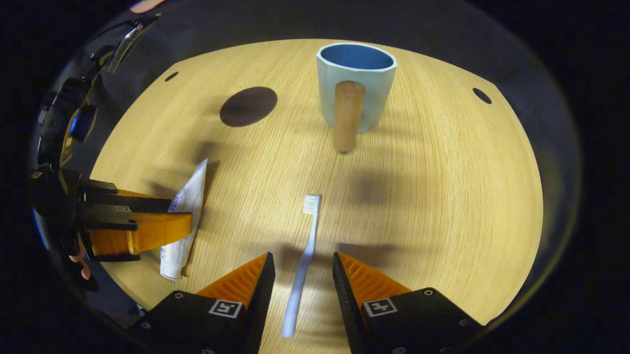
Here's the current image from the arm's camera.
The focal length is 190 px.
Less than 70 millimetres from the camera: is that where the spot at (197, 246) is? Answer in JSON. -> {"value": false}
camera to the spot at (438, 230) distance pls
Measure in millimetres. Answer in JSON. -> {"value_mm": 143}
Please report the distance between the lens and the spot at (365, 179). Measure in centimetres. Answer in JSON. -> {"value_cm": 16.9}
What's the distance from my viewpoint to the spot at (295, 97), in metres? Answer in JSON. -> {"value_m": 0.224}
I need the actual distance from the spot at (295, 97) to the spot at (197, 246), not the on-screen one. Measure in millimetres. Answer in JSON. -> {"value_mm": 236}
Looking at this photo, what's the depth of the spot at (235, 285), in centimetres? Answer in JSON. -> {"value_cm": 8.5}
